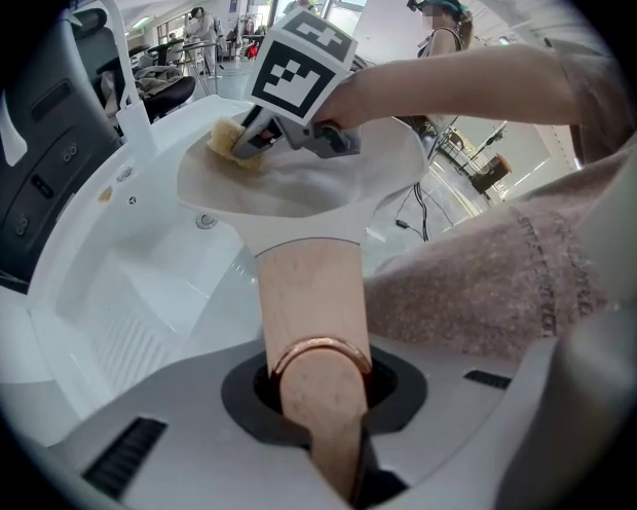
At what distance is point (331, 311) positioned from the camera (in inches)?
2.38

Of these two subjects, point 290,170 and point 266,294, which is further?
point 290,170

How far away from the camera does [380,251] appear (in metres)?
1.26

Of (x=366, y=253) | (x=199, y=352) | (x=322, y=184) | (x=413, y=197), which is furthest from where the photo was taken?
(x=413, y=197)

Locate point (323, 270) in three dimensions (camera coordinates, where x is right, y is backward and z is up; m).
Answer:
(0.002, -0.065, -0.007)

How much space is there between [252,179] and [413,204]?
1.96 metres

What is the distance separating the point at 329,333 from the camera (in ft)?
0.19

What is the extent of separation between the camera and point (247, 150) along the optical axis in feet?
0.57

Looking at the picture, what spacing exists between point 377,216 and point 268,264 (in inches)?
59.14

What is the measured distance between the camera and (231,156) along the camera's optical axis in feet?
0.64

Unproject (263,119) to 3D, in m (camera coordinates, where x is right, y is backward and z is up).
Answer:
(-0.057, -0.124, 0.138)

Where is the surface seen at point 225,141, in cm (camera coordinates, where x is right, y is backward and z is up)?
(-13.1, -17.0, 15.9)

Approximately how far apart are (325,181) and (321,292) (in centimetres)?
19.0

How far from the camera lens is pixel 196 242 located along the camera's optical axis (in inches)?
11.73

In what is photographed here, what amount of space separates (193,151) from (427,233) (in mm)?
1931

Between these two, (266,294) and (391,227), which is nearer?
(266,294)

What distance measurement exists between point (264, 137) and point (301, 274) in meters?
0.19

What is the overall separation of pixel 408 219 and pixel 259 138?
1729 mm

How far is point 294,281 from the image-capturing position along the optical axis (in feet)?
0.21

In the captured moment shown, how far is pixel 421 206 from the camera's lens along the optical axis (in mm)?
1682

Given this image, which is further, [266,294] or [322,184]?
[322,184]

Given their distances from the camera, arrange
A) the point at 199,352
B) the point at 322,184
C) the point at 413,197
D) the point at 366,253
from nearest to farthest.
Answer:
the point at 199,352 < the point at 322,184 < the point at 366,253 < the point at 413,197

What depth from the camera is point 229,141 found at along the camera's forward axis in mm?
172
